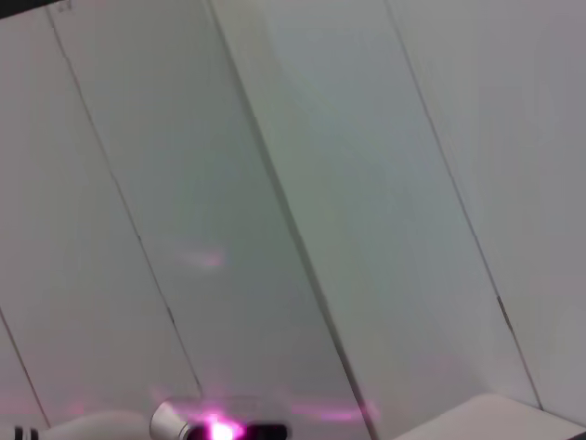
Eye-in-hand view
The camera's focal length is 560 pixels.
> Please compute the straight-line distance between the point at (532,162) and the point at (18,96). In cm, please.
The actual distance between the point at (532,162) and the point at (18,96) is close to 126.6 centimeters.
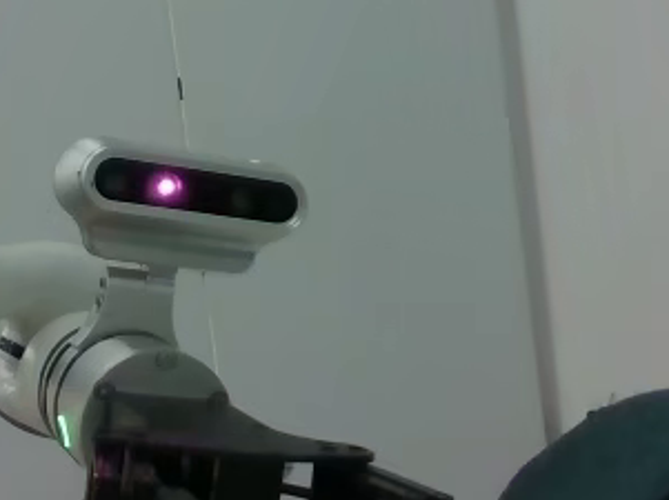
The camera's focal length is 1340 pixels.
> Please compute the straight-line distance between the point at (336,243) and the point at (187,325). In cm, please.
The actual distance between the point at (336,243) and the point at (187,325) is close to 19.4 centimeters.
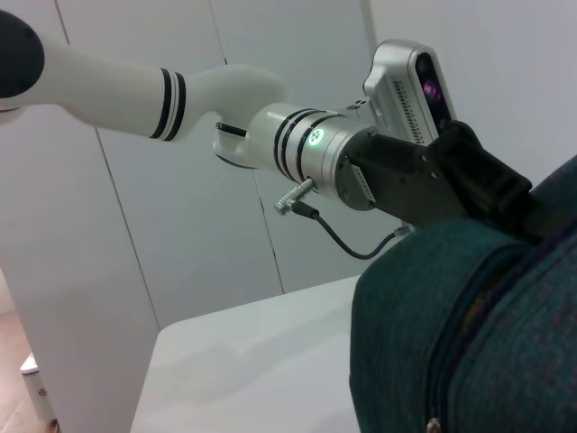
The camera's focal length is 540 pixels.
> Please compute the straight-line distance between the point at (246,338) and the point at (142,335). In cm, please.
The actual distance between the point at (246,338) and the point at (142,335) is close to 104.3 centimeters.
